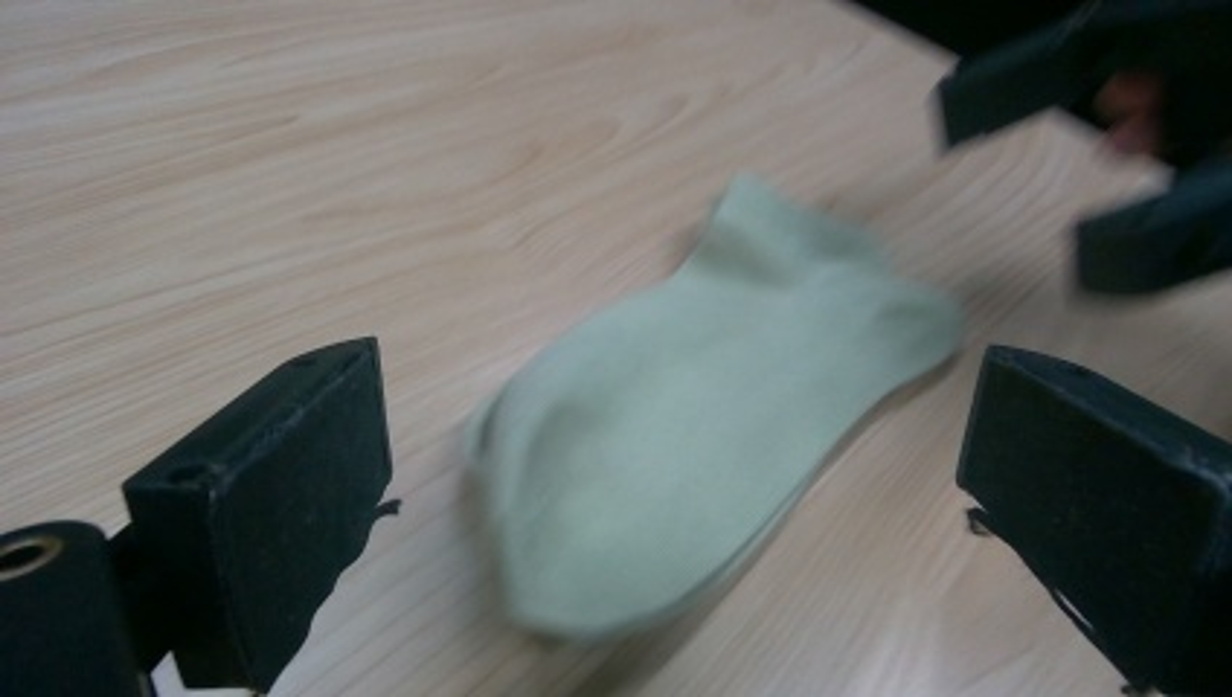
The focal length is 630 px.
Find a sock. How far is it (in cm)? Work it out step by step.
Position in the image: (698, 437)
Opposite edges: (591, 318), (782, 509)
Apparent size = √((782 - 591)² + (509 - 318)²) = 270 px
Actual size ≈ 7.6 cm
Distance from the camera = focal length · actual size / apparent size = 630 · 7.6 / 270 = 17.7 cm
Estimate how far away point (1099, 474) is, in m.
0.070
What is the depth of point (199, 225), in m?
0.203
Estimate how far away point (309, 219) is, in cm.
21.4
